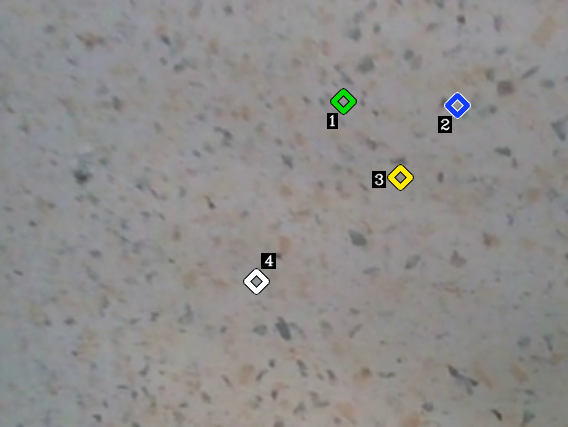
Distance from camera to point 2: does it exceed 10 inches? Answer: No
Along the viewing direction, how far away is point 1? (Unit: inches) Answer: 5.5 inches
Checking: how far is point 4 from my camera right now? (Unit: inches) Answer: 5.9 inches
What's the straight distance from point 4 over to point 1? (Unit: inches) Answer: 1.7 inches
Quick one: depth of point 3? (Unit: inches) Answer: 5.3 inches
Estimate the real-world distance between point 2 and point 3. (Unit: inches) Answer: 0.7 inches
